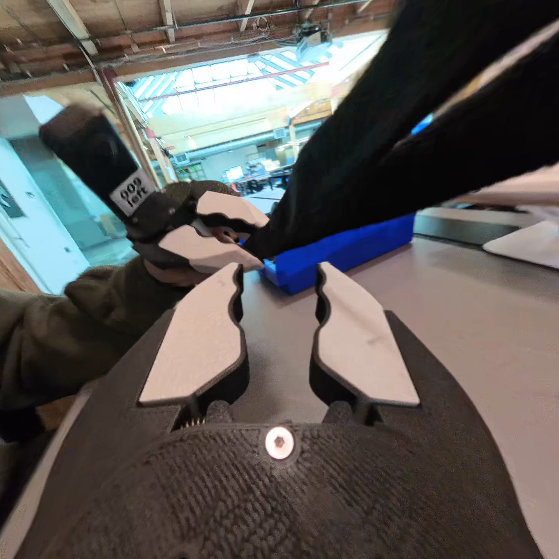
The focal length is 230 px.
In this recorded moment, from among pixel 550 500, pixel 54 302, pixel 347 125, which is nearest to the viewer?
pixel 347 125

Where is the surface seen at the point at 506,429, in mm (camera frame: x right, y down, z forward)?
(148, 98, 153)

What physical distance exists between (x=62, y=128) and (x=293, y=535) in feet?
0.753

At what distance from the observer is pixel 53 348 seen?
0.883ft

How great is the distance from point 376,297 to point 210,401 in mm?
291

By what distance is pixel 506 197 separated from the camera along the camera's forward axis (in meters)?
0.258

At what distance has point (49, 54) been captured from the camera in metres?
3.499

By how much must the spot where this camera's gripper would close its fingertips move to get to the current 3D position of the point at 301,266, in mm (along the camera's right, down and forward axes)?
(33, -11, 214)

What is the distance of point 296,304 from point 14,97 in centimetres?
587.1

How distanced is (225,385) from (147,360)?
0.026 meters

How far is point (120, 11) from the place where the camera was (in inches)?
130.89

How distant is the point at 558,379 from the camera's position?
0.563 feet

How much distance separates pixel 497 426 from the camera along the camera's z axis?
0.510 feet

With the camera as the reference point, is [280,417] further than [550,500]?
Yes

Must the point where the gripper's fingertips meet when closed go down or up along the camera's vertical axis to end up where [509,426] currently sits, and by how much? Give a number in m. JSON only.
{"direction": "down", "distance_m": 0.105}

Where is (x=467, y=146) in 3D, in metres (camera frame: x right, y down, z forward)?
(0.046, -0.033, 0.058)

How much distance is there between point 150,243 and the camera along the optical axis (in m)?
0.200

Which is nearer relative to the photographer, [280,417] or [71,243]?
[280,417]

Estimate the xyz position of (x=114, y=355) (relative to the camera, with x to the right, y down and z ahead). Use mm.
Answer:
(-208, 96, 297)

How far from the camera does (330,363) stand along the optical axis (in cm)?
7.2

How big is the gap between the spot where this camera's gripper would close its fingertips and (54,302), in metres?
0.322

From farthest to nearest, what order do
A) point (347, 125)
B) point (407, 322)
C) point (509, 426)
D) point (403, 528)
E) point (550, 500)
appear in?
point (407, 322)
point (509, 426)
point (550, 500)
point (347, 125)
point (403, 528)

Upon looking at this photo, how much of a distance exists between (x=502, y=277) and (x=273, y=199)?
46.23 inches

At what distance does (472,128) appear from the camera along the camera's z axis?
0.056 metres

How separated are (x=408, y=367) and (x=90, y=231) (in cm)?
608.8

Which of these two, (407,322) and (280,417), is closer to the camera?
(280,417)

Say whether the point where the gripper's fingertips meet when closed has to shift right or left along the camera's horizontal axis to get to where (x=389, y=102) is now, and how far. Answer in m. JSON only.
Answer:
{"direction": "right", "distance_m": 0.027}
